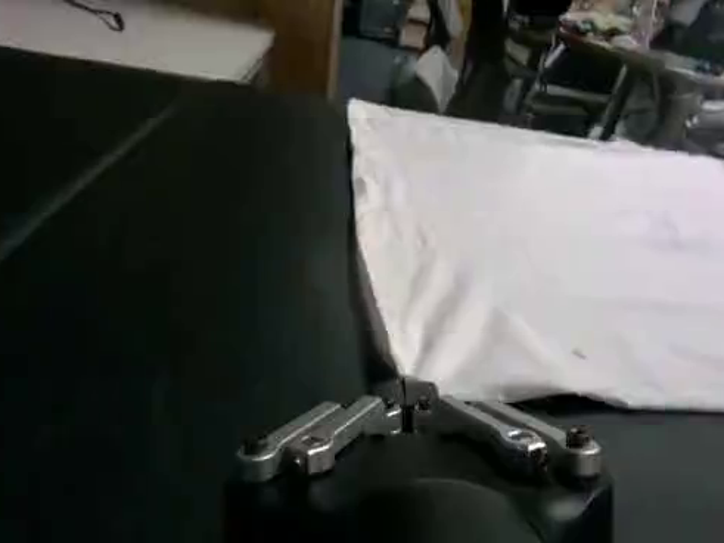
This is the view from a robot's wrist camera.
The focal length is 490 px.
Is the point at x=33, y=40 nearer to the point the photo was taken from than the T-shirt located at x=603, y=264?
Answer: No
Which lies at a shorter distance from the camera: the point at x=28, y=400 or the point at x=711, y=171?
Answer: point at x=28, y=400
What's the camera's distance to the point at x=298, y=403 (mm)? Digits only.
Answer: 223
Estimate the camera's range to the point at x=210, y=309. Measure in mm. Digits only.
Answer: 268
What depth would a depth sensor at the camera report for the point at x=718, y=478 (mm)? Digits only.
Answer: 214
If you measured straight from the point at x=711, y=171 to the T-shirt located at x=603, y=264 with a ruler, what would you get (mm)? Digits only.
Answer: 358
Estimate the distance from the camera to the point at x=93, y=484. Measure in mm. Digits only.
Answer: 180
